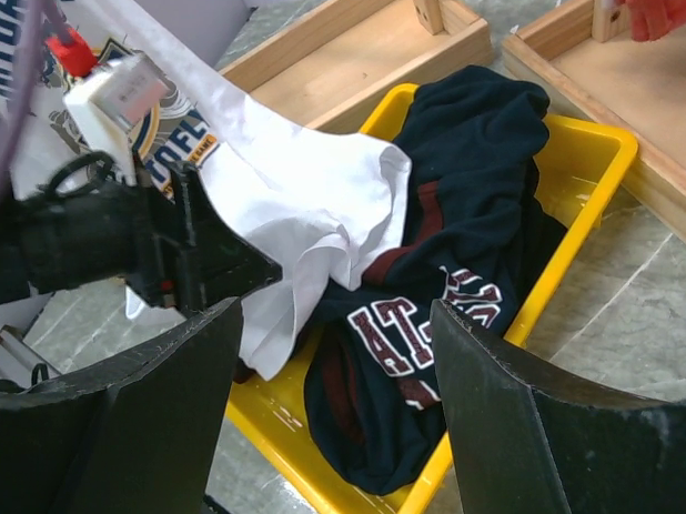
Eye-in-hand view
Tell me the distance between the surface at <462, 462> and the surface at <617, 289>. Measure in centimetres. ~31.0 centimetres
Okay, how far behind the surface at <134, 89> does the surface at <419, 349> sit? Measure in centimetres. ~5.0 centimetres
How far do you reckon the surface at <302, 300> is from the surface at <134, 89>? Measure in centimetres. ~17.6 centimetres
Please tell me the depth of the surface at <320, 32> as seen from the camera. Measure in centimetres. ~64.6 centimetres
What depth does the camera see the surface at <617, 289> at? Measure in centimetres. ~34.7 centimetres
